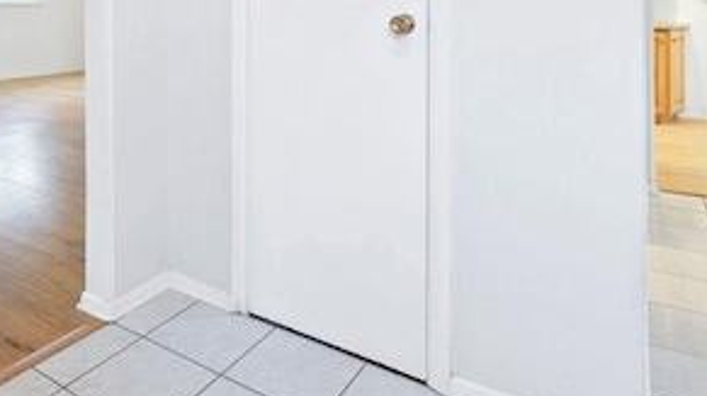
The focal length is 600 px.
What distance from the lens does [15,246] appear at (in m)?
2.42

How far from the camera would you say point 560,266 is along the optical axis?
1.59 m

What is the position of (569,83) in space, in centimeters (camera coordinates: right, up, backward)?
(46, 27, -149)

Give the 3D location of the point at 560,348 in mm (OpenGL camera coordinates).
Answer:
(444, -330, -1630)

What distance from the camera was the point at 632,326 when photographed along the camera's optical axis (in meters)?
1.55

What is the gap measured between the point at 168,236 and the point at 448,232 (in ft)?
3.34

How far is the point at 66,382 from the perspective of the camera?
1.60 meters

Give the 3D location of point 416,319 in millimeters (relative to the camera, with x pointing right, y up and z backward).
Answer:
(142, -313, -1786)

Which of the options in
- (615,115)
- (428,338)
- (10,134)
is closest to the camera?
(615,115)

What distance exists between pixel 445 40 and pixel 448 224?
1.55ft

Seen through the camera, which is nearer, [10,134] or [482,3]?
[482,3]

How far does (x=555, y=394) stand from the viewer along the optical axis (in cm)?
166

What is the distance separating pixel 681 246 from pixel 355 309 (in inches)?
73.3

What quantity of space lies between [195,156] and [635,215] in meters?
1.26

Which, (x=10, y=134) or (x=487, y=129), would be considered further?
(x=10, y=134)

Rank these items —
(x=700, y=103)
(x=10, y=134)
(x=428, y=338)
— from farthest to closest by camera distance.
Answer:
(x=700, y=103)
(x=10, y=134)
(x=428, y=338)

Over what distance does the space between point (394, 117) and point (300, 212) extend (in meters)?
0.43

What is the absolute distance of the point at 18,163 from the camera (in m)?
3.74

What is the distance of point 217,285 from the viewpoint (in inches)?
82.9

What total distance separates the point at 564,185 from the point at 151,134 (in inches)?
49.6

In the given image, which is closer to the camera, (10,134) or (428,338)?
(428,338)

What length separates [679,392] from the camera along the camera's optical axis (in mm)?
1929

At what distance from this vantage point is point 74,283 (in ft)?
7.10
